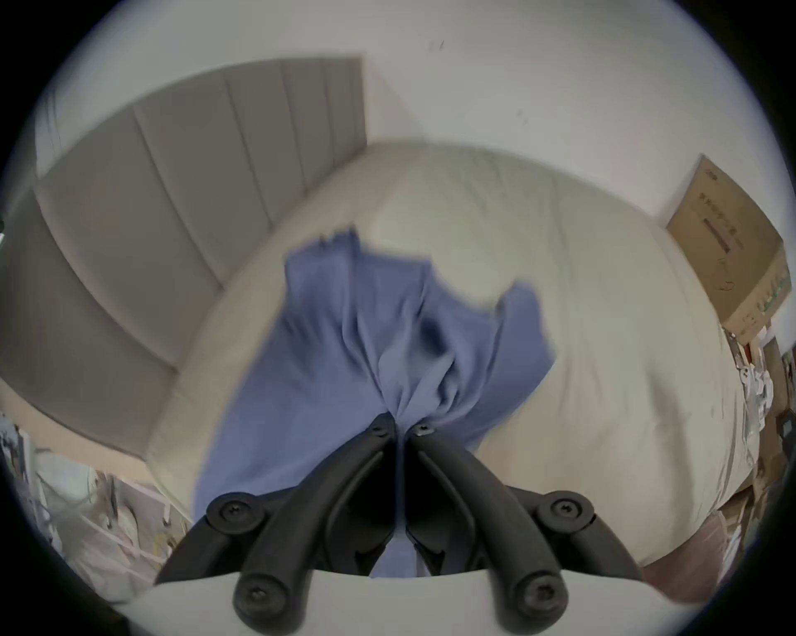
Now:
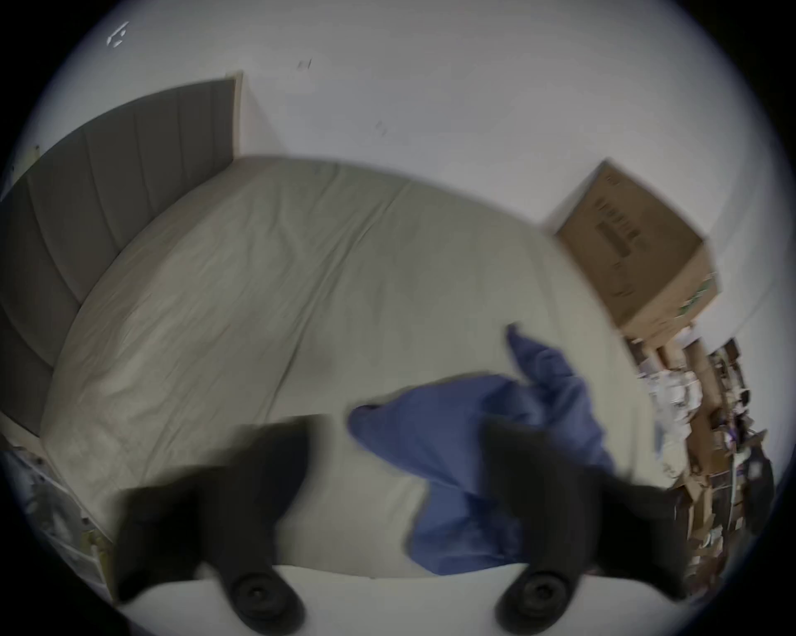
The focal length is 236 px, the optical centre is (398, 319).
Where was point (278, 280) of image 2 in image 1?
[523, 261]
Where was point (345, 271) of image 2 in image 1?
[567, 258]
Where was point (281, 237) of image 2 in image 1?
[499, 221]
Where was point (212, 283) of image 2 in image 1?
[459, 259]
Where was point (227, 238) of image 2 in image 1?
[444, 217]
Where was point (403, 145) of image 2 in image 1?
[539, 137]
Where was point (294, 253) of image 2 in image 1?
[521, 237]
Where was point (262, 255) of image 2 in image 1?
[494, 237]
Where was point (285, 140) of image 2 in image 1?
[422, 127]
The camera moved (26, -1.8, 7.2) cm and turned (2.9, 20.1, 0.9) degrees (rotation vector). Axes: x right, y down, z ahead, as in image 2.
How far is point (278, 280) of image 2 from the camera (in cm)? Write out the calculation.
In image 1: (523, 261)
Lens distortion: too large to triangulate
Depth by eye ≈ 33.4 cm
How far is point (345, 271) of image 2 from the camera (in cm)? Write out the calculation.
In image 1: (567, 258)
Lens distortion: too large to triangulate
Depth by eye ≈ 38.1 cm
